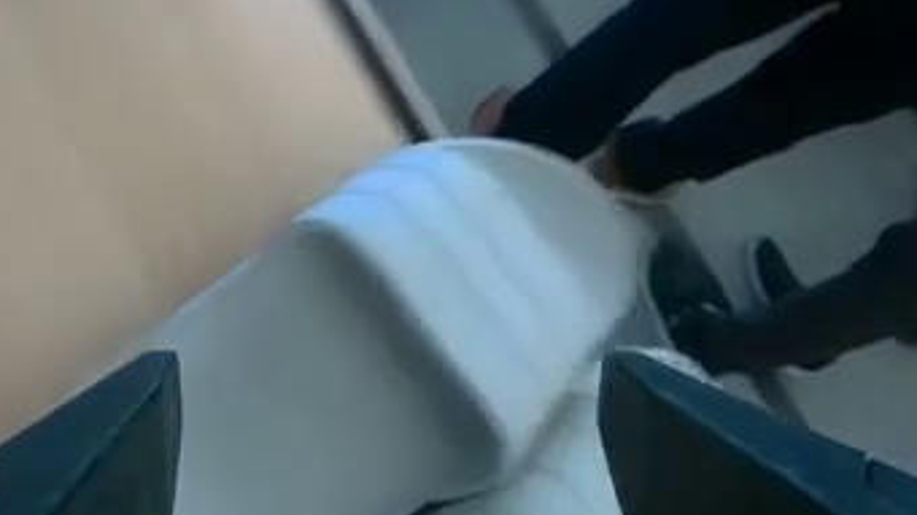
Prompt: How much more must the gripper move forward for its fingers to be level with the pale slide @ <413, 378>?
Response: about 14.2 centimeters

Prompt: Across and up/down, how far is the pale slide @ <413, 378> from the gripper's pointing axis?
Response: right 1.5 centimeters, down 7.8 centimeters

